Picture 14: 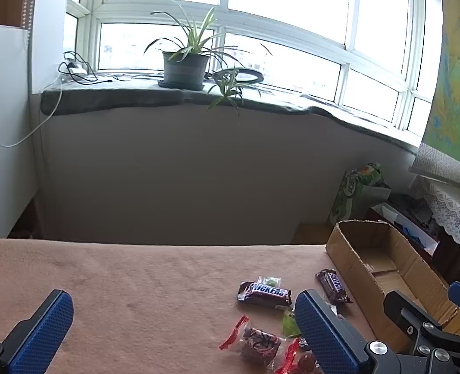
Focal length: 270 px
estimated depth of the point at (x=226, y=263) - 40.0 cm
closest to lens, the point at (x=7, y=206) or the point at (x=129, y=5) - the point at (x=7, y=206)
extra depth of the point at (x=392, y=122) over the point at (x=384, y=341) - 164.9 cm
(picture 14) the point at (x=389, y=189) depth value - 96.0 cm
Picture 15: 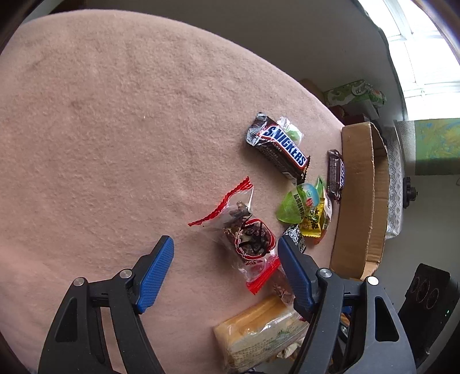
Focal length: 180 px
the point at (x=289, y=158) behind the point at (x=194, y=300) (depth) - 2.6 cm
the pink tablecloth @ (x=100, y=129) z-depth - 9.3 cm
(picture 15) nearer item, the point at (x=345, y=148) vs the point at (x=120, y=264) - the point at (x=120, y=264)
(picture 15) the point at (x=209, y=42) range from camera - 13.0 cm
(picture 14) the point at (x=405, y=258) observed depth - 43.9 cm
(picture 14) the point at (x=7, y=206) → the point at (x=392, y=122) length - 252.2 cm
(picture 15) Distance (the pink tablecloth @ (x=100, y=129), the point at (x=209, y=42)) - 13.3 cm
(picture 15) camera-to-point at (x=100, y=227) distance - 9.4 cm
